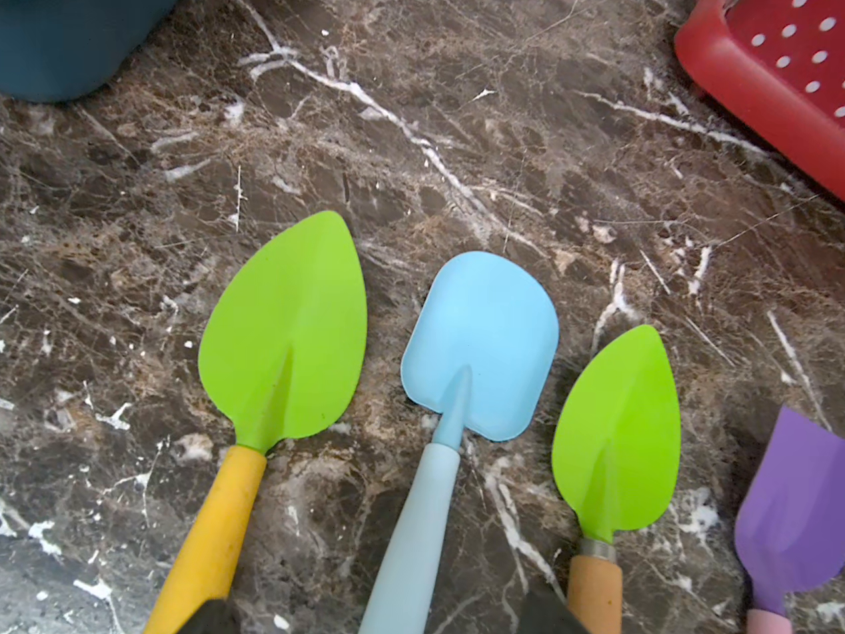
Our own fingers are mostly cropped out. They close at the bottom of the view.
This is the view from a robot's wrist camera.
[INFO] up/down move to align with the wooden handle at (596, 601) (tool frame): 8.9 cm down.
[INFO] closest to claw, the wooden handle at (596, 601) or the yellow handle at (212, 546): The yellow handle.
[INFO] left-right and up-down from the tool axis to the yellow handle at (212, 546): 6.4 cm left, 4.4 cm down.
